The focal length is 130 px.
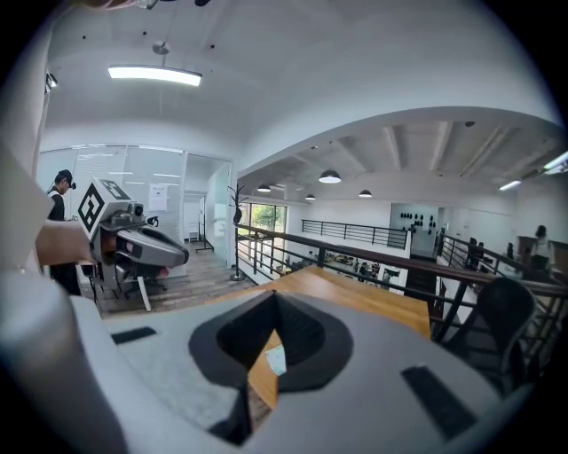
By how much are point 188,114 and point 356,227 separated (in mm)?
6695

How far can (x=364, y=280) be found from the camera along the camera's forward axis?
3.423 ft

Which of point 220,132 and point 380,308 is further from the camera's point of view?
point 220,132

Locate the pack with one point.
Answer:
(277, 360)

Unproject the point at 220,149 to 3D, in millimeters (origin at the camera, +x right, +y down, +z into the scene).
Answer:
(-1113, -1492, 2295)

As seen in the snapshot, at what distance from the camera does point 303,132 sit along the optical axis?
4.461 ft

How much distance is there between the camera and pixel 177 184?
1954 mm

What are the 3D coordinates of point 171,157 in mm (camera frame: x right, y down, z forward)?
(-1812, -1174, 1793)

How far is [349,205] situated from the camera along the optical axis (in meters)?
5.64

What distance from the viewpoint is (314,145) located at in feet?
4.65

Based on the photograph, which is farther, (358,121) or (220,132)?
(220,132)

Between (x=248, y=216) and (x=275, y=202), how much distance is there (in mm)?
1351

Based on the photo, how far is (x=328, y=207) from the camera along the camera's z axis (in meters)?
6.28

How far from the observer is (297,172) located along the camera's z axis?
521.0 cm

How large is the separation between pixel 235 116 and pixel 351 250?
3179 millimetres

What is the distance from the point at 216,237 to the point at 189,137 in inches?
91.41

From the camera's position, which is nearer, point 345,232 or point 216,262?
point 216,262

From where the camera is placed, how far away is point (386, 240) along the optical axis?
4.59 meters
